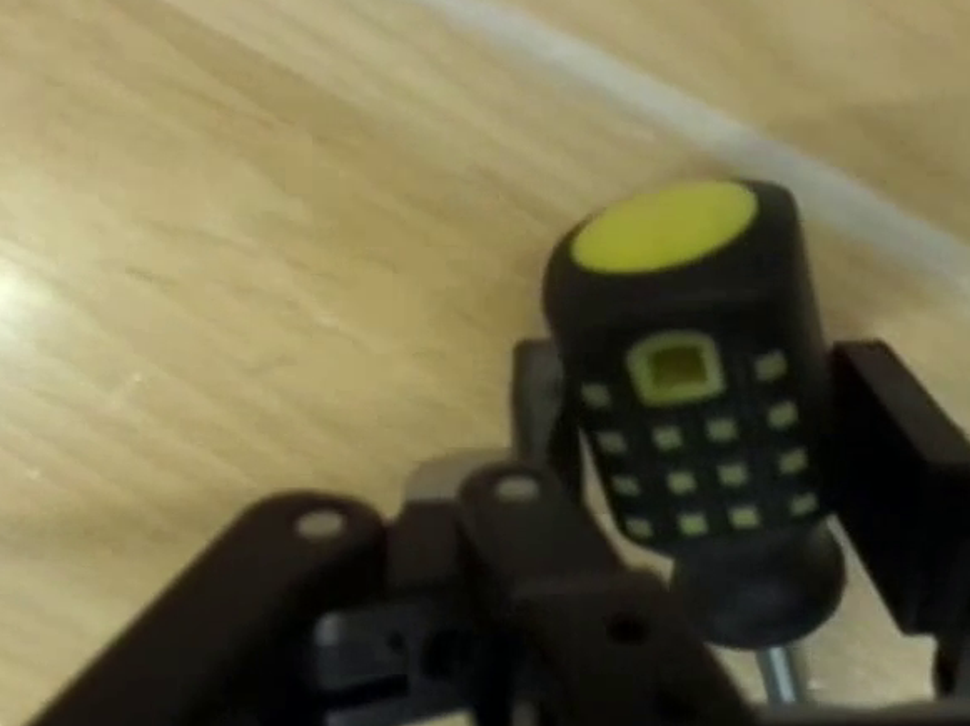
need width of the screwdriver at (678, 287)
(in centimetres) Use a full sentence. In reality, the screwdriver at (678, 287) is 2.9 centimetres wide.
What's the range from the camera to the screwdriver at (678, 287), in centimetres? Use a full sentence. The screwdriver at (678, 287) sits 14.6 centimetres from the camera.
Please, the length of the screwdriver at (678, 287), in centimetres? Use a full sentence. A ruler laid along the screwdriver at (678, 287) would read about 6.1 centimetres.
